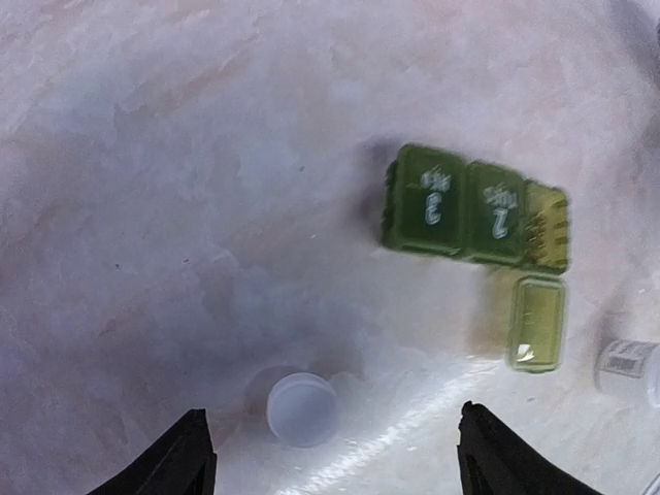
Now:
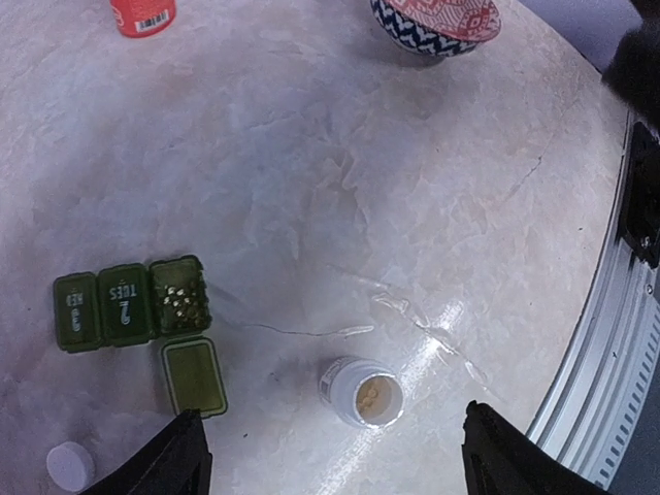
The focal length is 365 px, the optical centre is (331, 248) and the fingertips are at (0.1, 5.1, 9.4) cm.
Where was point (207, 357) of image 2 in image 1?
[557, 304]
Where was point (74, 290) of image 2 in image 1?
[437, 168]
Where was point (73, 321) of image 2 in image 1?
[429, 209]
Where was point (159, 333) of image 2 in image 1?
[521, 261]
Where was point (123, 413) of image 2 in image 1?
[412, 347]
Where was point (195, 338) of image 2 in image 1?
[553, 280]
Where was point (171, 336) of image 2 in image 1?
[533, 269]
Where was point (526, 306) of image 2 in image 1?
out of view
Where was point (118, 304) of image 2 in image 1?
[491, 211]
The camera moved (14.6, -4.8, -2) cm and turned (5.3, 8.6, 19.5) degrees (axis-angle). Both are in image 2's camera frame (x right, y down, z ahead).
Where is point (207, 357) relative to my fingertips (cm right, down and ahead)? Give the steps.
In image 1: (557, 304)
Lens distortion: too large to triangulate
Depth by eye ≈ 17.1 cm
Right of the camera ≈ -6.2 cm
Down from the camera ≈ 5.5 cm
From the fingertips = (right, down, depth) − fingertips = (-6.2, 5.5, 17.1) − (0.1, 5.1, 9.4) = (-6.3, 0.4, 7.7) cm
Between the fingers? no
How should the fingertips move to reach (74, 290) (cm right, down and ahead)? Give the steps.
In image 1: (437, 168)
Lens distortion: too large to triangulate
Depth by eye ≈ 15.9 cm
Right of the camera ≈ -13.6 cm
Down from the camera ≈ 2.2 cm
From the fingertips = (right, down, depth) − fingertips = (-13.6, 2.2, 15.9) − (0.1, 5.1, 9.4) = (-13.7, -2.9, 6.5) cm
Between the fingers? no
